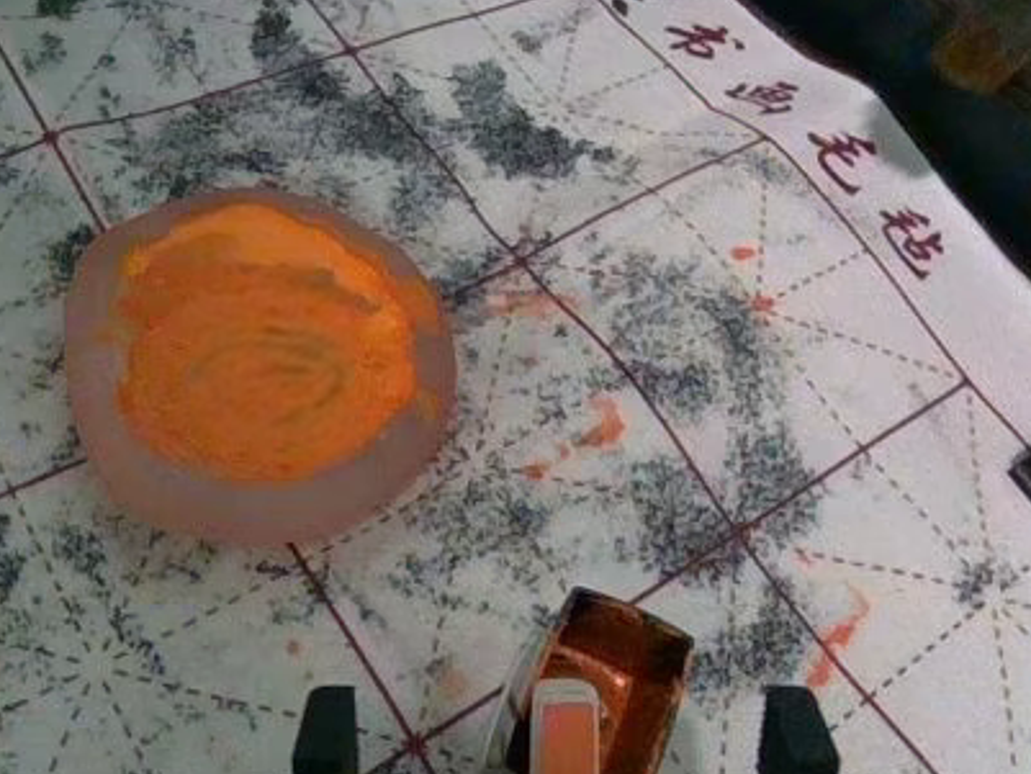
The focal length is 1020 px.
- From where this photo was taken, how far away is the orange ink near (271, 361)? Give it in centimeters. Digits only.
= 24.9
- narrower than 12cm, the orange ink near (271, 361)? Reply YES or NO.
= YES
